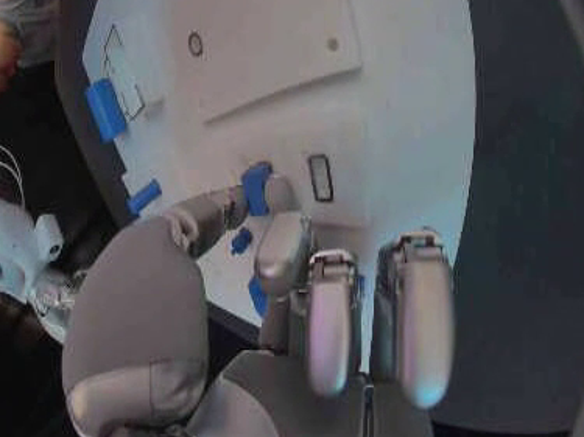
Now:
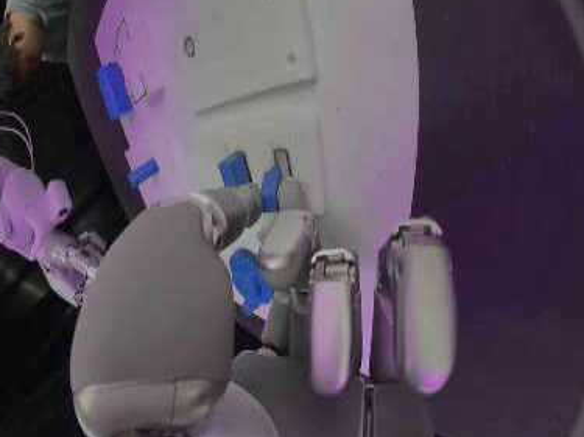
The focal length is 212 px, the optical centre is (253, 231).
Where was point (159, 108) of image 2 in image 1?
[160, 122]
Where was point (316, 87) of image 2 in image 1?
[362, 78]
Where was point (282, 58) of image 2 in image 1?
[319, 45]
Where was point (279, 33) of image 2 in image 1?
[315, 15]
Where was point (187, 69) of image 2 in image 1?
[193, 71]
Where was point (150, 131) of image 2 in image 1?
[149, 150]
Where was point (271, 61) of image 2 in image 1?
[306, 49]
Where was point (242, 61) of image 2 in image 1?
[266, 53]
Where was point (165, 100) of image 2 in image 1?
[167, 112]
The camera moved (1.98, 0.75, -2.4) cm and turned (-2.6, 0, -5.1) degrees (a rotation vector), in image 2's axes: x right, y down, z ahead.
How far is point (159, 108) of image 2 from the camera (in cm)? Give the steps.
Same point in image 1: (160, 122)
Lens distortion: too large to triangulate
Depth ≈ 20.0 cm
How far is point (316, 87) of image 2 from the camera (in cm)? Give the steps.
Same point in image 1: (362, 78)
Lens distortion: too large to triangulate
Depth ≈ 10.1 cm
